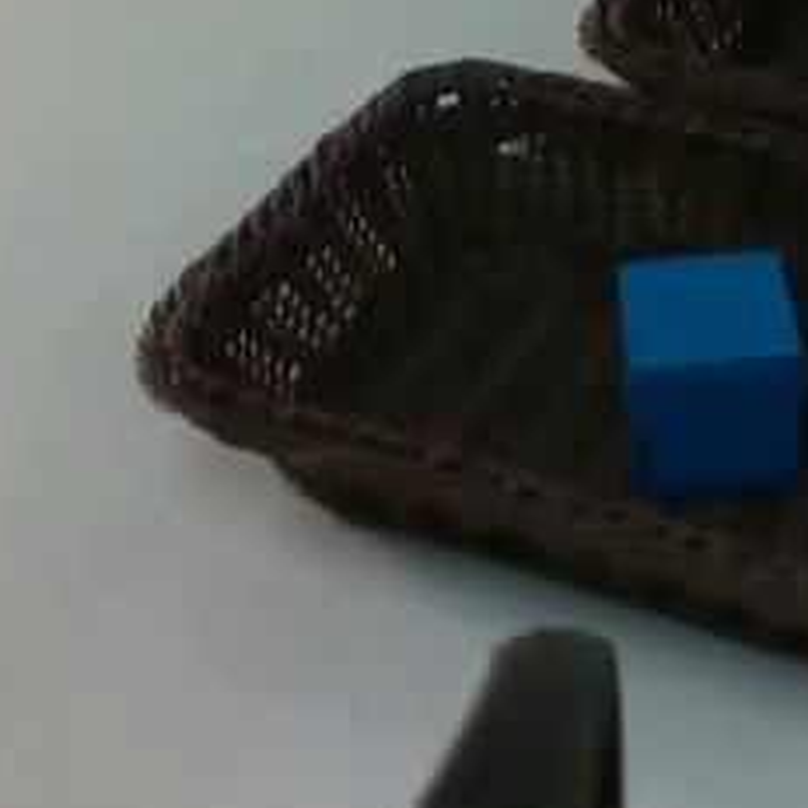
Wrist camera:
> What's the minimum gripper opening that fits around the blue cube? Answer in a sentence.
That'd be about 0.049 m.
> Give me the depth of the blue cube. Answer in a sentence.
It's about 0.605 m away.
